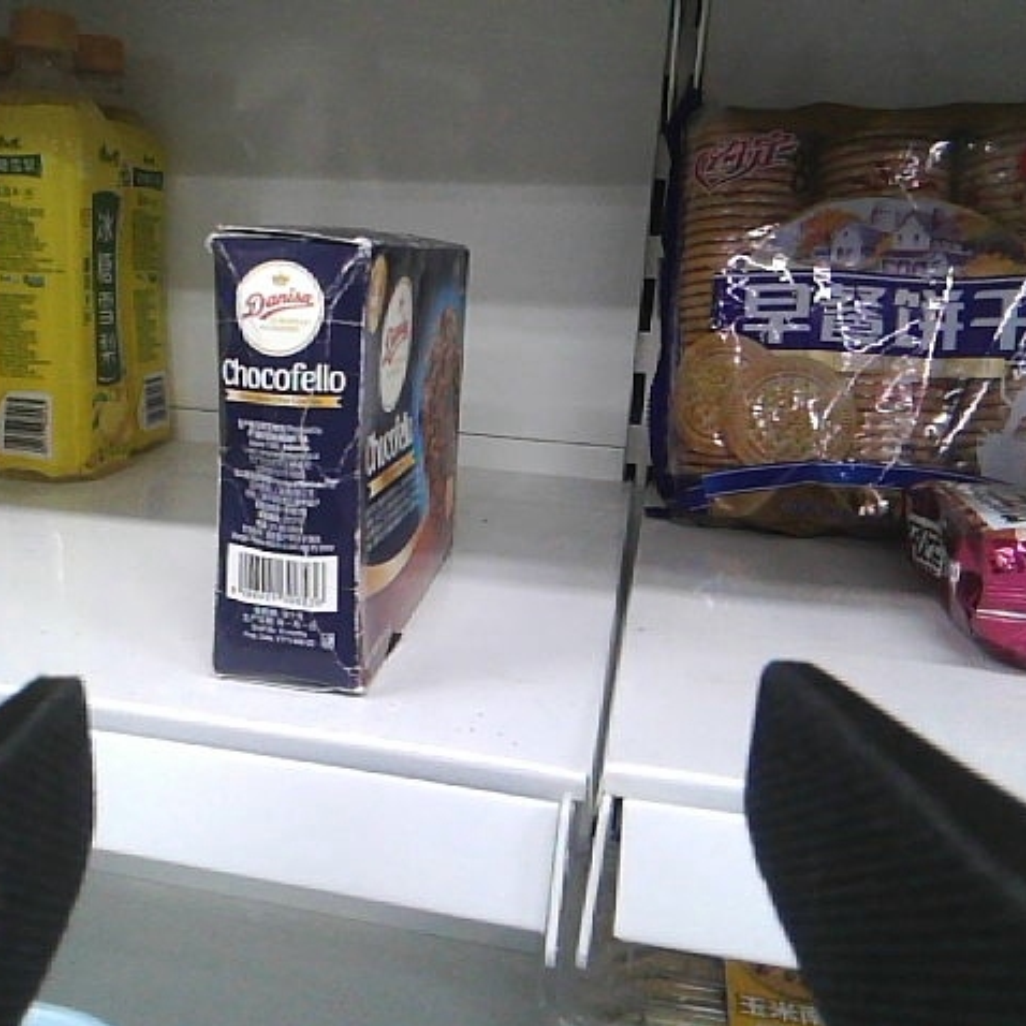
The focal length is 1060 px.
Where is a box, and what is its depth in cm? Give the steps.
Pixel: (333, 451)
Edges: (329, 689), (340, 230)
Span in the image = sqrt((340 - 329)^2 + (689 - 230)^2) = 459 px
Actual span: about 12.0 cm
Distance from the camera = focal length * actual span / span in the image = 1060 * 12.0 / 459 = 27.7 cm
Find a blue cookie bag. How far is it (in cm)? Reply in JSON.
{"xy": [870, 325], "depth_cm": 44.2}
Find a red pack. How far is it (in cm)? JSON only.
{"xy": [1020, 569], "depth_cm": 30.0}
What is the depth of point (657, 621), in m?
0.343
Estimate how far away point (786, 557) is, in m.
0.426
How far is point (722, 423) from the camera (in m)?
0.460
